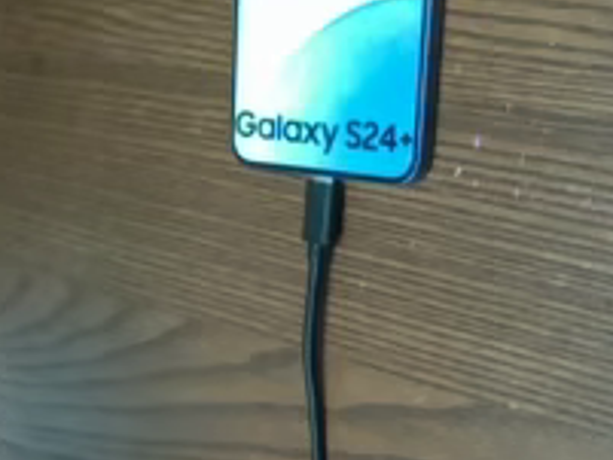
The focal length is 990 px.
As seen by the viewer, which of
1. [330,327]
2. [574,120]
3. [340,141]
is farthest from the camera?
[330,327]

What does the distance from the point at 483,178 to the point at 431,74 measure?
0.117ft

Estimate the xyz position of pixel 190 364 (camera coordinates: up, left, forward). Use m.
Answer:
(-0.051, 0.043, 0.378)

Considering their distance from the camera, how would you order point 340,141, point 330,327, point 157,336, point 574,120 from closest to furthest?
point 574,120, point 340,141, point 330,327, point 157,336

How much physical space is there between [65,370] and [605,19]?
0.27 metres

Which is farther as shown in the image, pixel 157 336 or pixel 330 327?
pixel 157 336

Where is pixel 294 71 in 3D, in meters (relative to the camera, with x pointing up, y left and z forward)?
(0.051, 0.003, 0.325)

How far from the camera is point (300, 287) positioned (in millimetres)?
343

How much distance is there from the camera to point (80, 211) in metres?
0.41

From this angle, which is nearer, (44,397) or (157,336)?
(157,336)

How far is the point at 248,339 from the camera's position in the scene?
0.36 m

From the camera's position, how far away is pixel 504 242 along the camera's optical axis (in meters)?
0.29

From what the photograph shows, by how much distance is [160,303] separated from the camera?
38.5 centimetres

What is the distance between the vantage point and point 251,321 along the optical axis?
14.08 inches

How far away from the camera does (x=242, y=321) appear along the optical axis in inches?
14.16

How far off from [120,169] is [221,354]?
8.3 cm

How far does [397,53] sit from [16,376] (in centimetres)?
23.9

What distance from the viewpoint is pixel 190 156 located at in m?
0.37

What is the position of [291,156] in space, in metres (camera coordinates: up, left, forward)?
(0.024, 0.004, 0.329)

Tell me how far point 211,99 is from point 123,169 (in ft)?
0.17

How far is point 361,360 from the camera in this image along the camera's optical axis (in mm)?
330

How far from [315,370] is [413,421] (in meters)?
0.04

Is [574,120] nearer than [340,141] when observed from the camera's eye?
Yes
